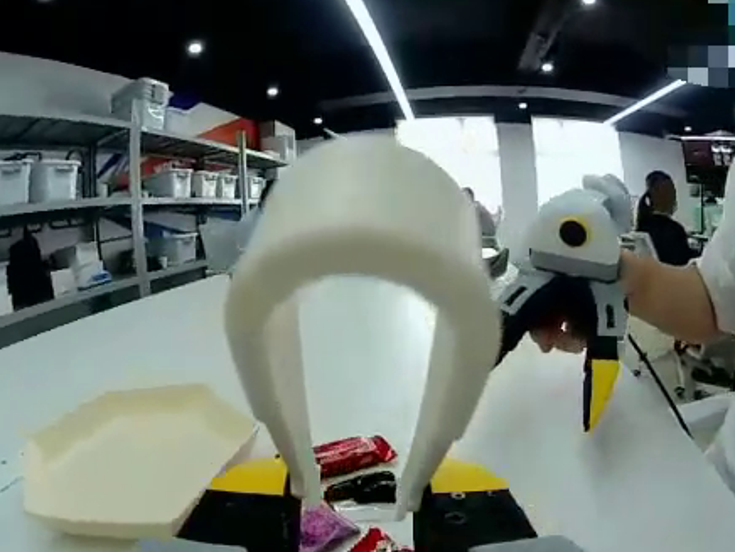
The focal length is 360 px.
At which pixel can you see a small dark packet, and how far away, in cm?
(361, 487), 19.9 cm

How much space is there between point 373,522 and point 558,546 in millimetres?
163

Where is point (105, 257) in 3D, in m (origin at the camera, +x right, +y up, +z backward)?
(-2.024, 0.183, -2.219)

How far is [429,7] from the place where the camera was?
2613 mm

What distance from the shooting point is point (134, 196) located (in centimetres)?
196.4

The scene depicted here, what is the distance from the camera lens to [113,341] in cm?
55.5

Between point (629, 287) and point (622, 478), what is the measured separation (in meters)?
0.167

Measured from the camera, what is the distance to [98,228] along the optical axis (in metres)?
2.183

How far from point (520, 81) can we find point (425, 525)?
17.622ft

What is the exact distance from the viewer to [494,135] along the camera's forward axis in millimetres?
5189

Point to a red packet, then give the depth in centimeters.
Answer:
[354,451], 23.1 centimeters

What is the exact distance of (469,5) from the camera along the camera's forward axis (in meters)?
2.520

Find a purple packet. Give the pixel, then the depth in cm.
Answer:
(322, 532), 15.5 cm

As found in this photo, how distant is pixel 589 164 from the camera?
477.1cm

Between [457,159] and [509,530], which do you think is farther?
[457,159]

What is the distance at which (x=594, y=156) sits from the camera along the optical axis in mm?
4730

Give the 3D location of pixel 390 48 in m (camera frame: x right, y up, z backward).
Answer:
(0.280, 2.617, -3.484)

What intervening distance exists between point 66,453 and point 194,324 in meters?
0.469

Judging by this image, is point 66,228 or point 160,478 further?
point 66,228

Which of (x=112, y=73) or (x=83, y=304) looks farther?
(x=112, y=73)
